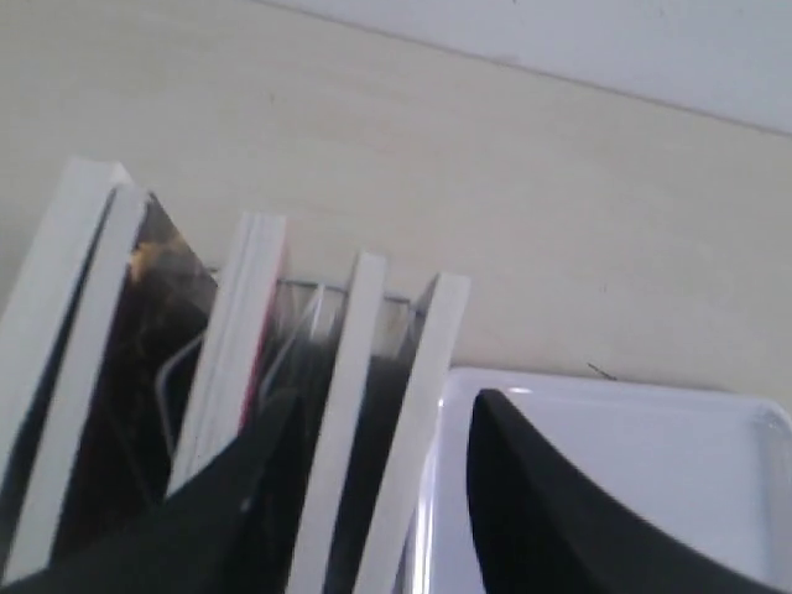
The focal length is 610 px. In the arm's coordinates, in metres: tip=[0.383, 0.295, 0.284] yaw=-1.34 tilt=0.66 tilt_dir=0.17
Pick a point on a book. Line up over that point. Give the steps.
Book: pixel (100, 473)
Where the gripper would land: (373, 446)
Gap right in the picture ≈ -0.090 m
Gap up in the picture ≈ -0.010 m
Picture right, in the arm's axes = (cos(yaw), sin(yaw)) = (cos(-1.34), sin(-1.34)) = (0.229, -0.973)
Picture up, in the arm's axes = (-sin(yaw), cos(yaw)) = (0.973, 0.229)
Move = gap right · picture right + gap up · picture up = -0.090 · (0.229, -0.973) + (-0.010) · (0.973, 0.229) = (-0.030, 0.085) m
Goal = tip + move = (0.383, 0.295) + (-0.030, 0.085) = (0.353, 0.380) m
Length of the move = √((-0.030)² + 0.085²) = 0.090 m
Lined up before the move (within 0.02 m)? 0.090 ≥ 0.02, so no
